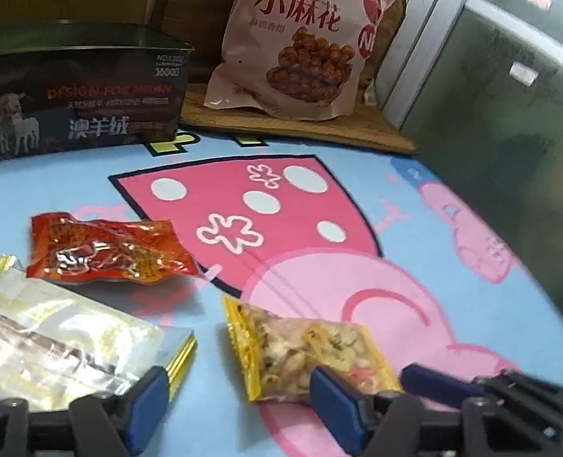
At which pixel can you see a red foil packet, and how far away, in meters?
(110, 249), 0.194 meters

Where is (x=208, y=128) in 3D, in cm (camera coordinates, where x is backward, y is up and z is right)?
(-37.2, 9.5, -6.7)

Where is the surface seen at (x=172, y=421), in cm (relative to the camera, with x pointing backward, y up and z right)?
(-15.8, -8.3, -4.6)

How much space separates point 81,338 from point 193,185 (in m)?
0.172

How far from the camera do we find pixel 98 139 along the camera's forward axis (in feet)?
0.973

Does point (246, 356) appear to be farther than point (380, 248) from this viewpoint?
No

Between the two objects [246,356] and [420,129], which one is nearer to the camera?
[246,356]

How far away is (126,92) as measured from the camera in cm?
28.7

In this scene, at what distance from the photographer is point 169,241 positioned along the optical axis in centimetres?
23.1

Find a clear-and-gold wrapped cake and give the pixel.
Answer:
(60, 347)

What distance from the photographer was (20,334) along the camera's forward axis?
0.132m

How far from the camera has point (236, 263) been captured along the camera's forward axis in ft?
0.809

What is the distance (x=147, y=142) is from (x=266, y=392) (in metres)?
0.243

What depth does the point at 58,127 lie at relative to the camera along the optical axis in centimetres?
26.6

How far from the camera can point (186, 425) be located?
159mm

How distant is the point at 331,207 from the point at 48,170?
222 millimetres

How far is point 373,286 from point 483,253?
188mm

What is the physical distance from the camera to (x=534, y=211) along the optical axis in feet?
1.627

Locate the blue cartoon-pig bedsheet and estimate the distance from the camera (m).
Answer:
(429, 243), 0.357 m
